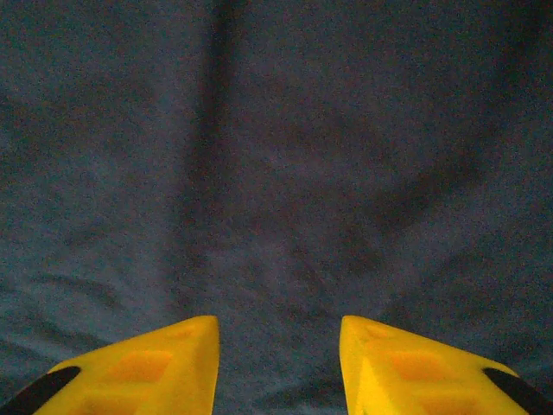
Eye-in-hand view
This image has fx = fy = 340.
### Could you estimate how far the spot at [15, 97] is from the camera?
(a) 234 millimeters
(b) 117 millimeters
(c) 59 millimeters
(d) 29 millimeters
(b) 117 millimeters

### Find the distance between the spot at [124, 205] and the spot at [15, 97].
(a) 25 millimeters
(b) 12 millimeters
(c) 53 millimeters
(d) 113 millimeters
(c) 53 millimeters

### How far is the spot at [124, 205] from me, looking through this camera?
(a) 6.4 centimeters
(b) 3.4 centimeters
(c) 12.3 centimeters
(c) 12.3 centimeters

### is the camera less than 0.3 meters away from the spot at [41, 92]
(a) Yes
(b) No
(a) Yes

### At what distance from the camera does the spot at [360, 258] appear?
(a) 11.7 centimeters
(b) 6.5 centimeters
(a) 11.7 centimeters

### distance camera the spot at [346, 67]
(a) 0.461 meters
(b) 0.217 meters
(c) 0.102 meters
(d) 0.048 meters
(c) 0.102 meters

